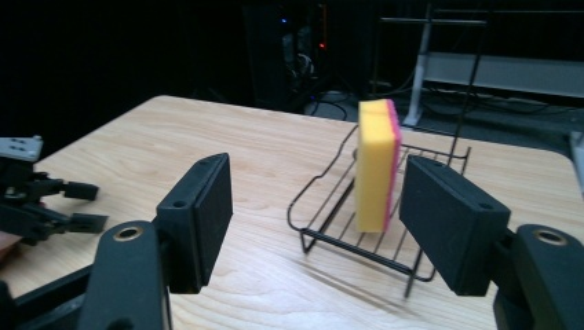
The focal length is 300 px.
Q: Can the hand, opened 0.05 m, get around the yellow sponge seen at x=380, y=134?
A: yes
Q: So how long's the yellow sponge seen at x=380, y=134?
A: 0.127 m
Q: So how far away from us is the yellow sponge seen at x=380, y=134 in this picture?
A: 0.236 m
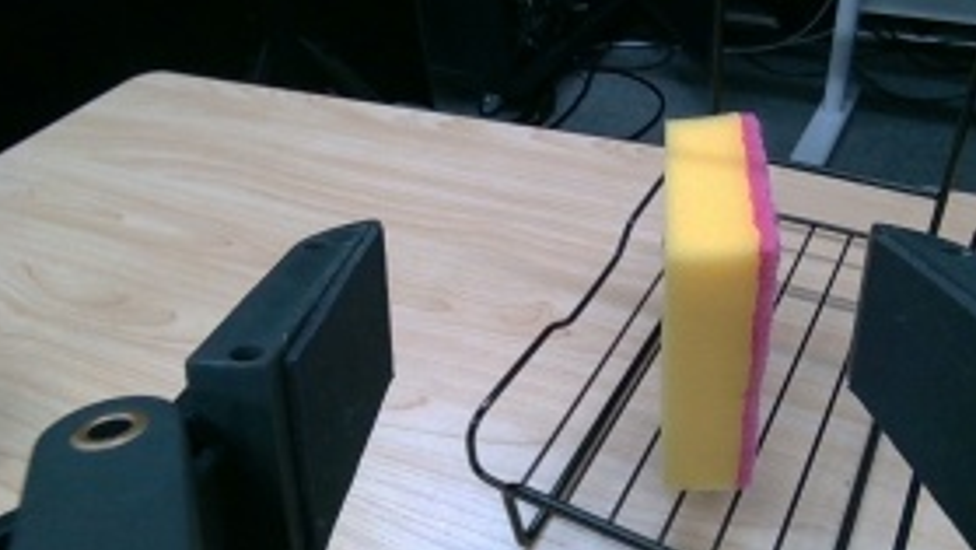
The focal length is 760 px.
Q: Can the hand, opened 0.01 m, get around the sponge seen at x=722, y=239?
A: no
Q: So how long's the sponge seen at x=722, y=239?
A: 0.124 m
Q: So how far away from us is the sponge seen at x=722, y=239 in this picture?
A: 0.199 m
